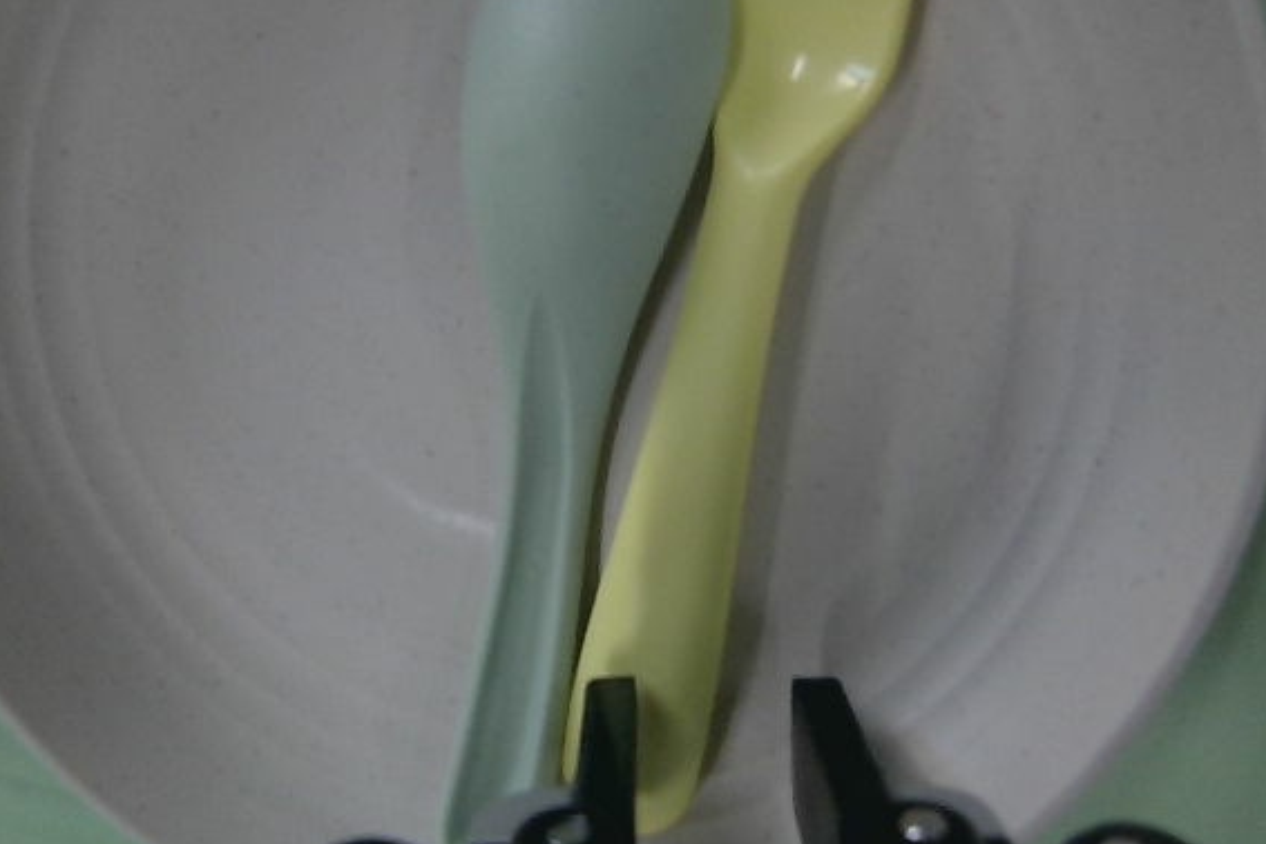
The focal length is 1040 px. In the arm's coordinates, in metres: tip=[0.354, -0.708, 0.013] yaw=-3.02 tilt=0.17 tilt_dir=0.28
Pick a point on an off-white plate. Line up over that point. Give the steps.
Off-white plate: pixel (208, 467)
Where the gripper would land: (714, 742)
Gap right in the picture: about -0.082 m
Gap up in the picture: about 0.043 m
Picture right, in the arm's axes = (cos(yaw), sin(yaw)) = (cos(-3.02), sin(-3.02)) = (-0.993, -0.121)
Picture up, in the arm's axes = (-sin(yaw), cos(yaw)) = (0.121, -0.993)
Move = gap right * picture right + gap up * picture up = -0.082 * (-0.993, -0.121) + 0.043 * (0.121, -0.993) = (0.087, -0.033) m
Goal = tip + move = (0.354, -0.708) + (0.087, -0.033) = (0.441, -0.741) m
Length of the move = sqrt(0.087^2 + (-0.033)^2) = 0.093 m
Lined up to begin with (within 0.02 m)? 0.093 >= 0.02, so no
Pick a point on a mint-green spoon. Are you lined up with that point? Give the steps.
Mint-green spoon: pixel (599, 43)
Where the gripper would land: (714, 742)
Gap right in the picture: about -0.011 m
Gap up in the picture: about 0.103 m
Picture right, in the arm's axes = (cos(yaw), sin(yaw)) = (cos(-3.02), sin(-3.02)) = (-0.993, -0.121)
Picture up, in the arm's axes = (-sin(yaw), cos(yaw)) = (0.121, -0.993)
Move = gap right * picture right + gap up * picture up = -0.011 * (-0.993, -0.121) + 0.103 * (0.121, -0.993) = (0.023, -0.101) m
Goal = tip + move = (0.354, -0.708) + (0.023, -0.101) = (0.377, -0.809) m
Length of the move = sqrt(0.023^2 + (-0.101)^2) = 0.104 m
Lined up (within 0.02 m)? 0.104 >= 0.02, so no
